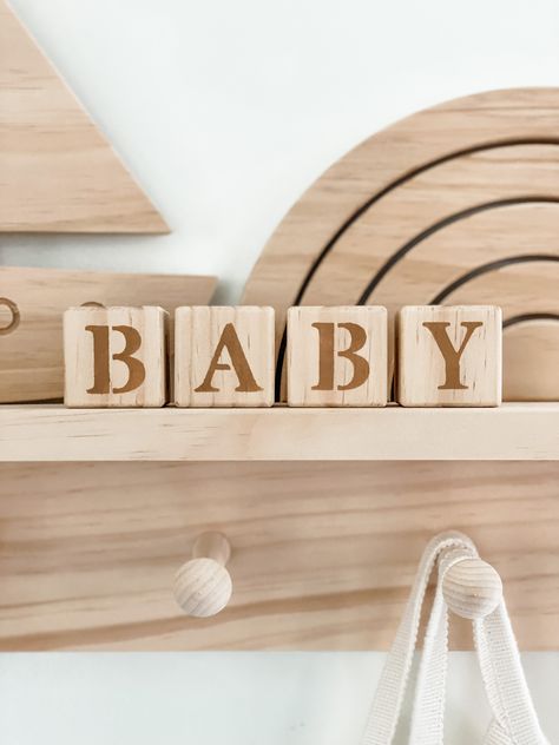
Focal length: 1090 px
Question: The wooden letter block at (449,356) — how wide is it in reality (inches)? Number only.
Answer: 1.6

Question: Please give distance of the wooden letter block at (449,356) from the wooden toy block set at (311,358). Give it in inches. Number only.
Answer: 2.1

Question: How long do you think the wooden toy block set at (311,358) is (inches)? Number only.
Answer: 6.7

